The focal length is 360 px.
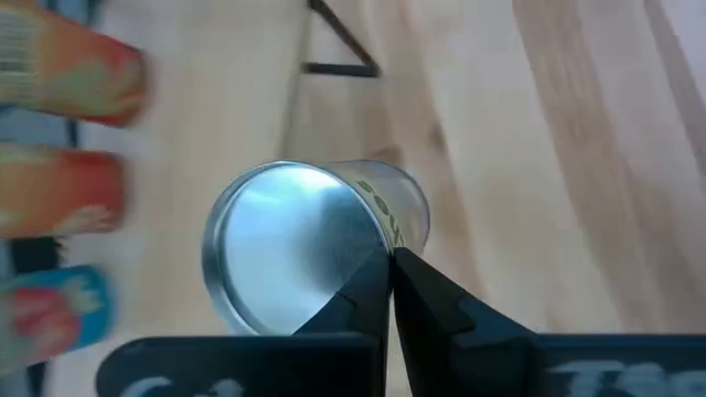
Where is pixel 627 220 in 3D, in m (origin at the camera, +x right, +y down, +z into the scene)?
(0.224, 0.015, 0.292)

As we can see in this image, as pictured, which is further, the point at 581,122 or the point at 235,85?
the point at 581,122

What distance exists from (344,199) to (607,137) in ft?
0.925

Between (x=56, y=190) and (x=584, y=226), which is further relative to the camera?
(x=584, y=226)

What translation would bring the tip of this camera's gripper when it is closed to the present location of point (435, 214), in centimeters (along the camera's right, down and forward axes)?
(6.6, -0.7, 23.7)

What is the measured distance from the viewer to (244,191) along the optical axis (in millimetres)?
131

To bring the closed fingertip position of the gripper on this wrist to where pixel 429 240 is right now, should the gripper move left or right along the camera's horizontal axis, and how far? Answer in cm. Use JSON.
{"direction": "right", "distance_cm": 6.1}

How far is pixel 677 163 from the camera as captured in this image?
0.281 meters

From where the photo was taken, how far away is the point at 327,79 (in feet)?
1.281

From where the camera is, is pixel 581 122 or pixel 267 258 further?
pixel 581 122

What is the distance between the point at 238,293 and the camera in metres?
0.136

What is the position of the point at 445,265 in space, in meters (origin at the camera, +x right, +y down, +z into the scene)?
(0.085, 0.061, 0.343)

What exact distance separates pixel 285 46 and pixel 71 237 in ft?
0.821

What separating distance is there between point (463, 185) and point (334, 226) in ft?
0.785

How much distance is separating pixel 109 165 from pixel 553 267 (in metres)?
0.372

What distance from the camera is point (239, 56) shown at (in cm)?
24.9

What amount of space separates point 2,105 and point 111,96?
0.181 feet

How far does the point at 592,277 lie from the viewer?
0.300 meters

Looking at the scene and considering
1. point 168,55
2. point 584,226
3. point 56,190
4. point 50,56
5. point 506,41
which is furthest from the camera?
point 506,41

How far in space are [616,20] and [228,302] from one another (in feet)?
1.202

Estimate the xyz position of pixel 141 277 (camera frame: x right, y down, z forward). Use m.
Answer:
(-0.168, 0.059, 0.278)

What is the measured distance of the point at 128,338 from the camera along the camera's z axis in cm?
28.3

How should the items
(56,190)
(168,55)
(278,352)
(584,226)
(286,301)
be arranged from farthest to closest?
(584,226), (168,55), (56,190), (286,301), (278,352)

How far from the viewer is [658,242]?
11.23 inches

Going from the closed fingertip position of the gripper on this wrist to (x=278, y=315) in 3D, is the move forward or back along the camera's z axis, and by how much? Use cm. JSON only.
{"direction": "forward", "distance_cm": 2.4}

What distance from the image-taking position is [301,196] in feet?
0.420

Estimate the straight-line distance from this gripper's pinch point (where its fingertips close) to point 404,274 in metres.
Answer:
0.023
